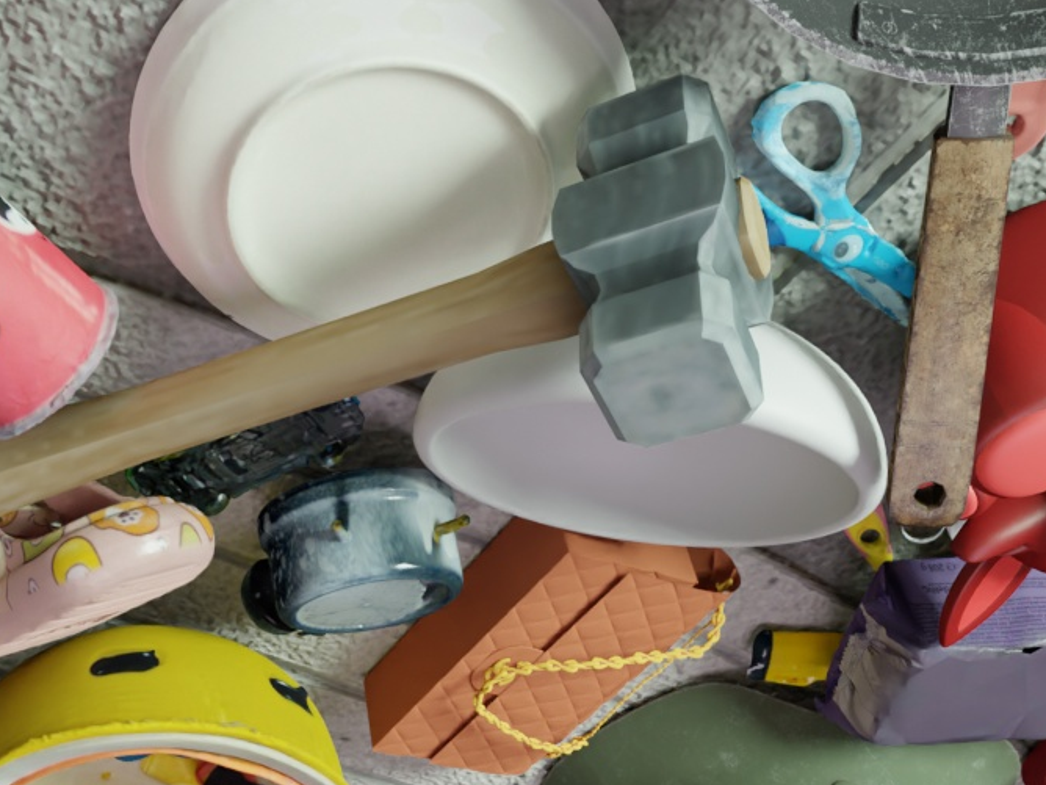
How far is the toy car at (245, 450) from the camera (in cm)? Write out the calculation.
Endpoints: (132, 491), (362, 417)
Actual size: about 10.1 cm
Size in pixels = sqrt((362 - 132)^2 + (491 - 417)^2) = 242 px
Focal length: about 1440 px
Distance from the camera = focal length * actual size / size in pixels = 1440 * 10.1 / 242 = 60.1 cm
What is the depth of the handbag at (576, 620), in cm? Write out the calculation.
Endpoints: (375, 749), (731, 561)
Actual size: about 20.0 cm
Size in pixels = sqrt((731 - 375)^2 + (749 - 561)^2) = 403 px
Distance from the camera = focal length * actual size / size in pixels = 1440 * 20.0 / 403 = 71.5 cm
